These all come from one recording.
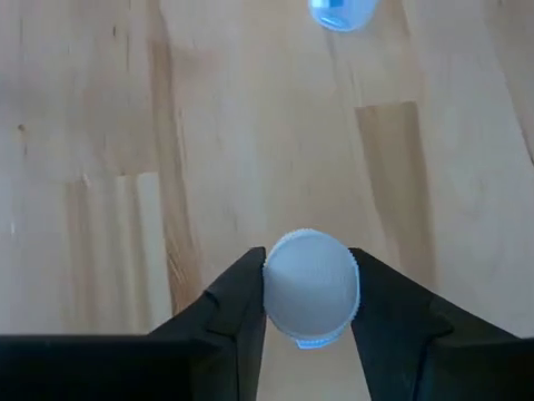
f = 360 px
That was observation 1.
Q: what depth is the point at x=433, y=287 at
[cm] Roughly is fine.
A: 15 cm
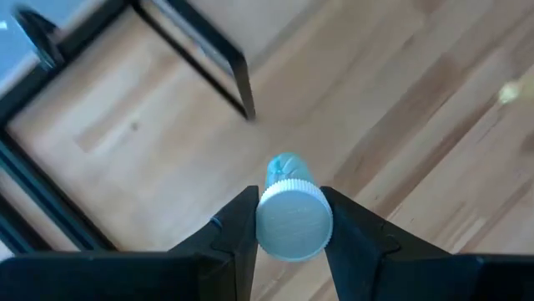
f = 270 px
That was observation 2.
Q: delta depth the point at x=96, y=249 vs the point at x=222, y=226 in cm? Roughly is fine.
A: 24 cm
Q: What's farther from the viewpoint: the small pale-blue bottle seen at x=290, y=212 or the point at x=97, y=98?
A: the point at x=97, y=98
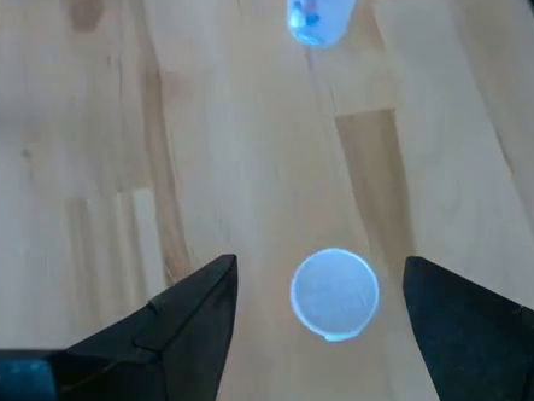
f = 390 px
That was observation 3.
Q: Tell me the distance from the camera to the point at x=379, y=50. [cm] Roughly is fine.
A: 21 cm
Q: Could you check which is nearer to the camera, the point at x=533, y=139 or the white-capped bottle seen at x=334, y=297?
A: the white-capped bottle seen at x=334, y=297
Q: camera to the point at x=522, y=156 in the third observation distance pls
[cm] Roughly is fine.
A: 19 cm
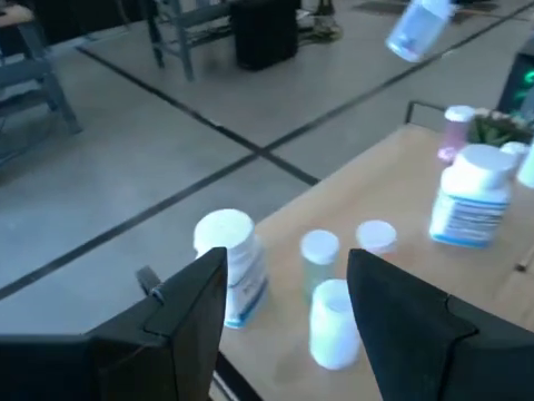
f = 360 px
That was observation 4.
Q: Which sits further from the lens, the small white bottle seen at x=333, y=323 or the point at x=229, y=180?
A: the point at x=229, y=180
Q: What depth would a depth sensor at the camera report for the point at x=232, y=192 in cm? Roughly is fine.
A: 202 cm
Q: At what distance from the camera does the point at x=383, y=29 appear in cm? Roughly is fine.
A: 403 cm
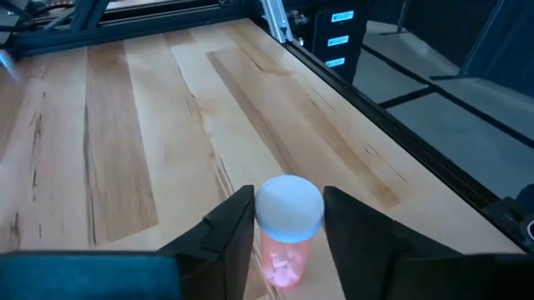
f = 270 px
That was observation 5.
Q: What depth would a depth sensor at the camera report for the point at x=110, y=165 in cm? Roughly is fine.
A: 20 cm
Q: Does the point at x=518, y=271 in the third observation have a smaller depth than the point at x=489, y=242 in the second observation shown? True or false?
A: true
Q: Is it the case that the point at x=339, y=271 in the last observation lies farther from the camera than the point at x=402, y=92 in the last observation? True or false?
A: false
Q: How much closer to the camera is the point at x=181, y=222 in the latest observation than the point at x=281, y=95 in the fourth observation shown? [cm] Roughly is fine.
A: 276 cm
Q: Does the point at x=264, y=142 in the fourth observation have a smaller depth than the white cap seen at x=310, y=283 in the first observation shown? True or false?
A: false
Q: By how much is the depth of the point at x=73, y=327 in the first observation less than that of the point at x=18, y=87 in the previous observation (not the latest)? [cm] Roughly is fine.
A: 251 cm
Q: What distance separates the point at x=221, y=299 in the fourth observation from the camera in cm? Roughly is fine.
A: 9 cm
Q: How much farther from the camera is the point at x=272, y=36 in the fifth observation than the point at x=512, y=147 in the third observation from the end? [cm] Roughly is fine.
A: 17 cm
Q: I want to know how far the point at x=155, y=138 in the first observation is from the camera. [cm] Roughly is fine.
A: 16 cm
